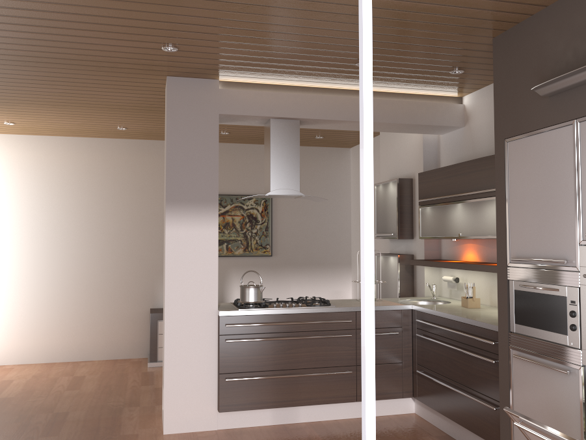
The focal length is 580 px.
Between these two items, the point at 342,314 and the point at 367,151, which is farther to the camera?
the point at 342,314

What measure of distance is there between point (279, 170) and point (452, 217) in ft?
4.75

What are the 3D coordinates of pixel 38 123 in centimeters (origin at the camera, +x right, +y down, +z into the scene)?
(-275, -104, 624)

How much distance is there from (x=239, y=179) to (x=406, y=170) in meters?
2.49

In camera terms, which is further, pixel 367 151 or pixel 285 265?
pixel 285 265

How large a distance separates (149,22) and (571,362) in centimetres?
294

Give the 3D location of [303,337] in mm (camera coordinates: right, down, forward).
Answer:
(81, 912, 4498)

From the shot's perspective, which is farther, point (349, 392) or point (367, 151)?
point (349, 392)

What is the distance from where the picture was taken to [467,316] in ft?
13.4

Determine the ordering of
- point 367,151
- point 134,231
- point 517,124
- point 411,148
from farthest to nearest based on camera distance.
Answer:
1. point 134,231
2. point 411,148
3. point 517,124
4. point 367,151

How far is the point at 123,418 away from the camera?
4715mm

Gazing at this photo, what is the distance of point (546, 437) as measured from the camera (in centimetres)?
245

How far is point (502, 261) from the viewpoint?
3.48m

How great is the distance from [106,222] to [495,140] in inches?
198

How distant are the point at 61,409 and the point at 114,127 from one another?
3039 mm

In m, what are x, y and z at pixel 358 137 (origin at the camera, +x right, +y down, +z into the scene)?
(0.80, -1.02, 7.03)

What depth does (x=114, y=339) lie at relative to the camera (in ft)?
23.2

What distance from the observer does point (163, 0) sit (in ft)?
9.90

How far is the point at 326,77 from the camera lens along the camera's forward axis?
4443 millimetres

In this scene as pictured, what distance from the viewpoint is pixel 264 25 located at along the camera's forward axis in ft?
11.0

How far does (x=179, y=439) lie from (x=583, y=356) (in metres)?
2.81

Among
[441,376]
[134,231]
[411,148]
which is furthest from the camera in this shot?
[134,231]

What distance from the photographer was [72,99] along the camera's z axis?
16.9ft
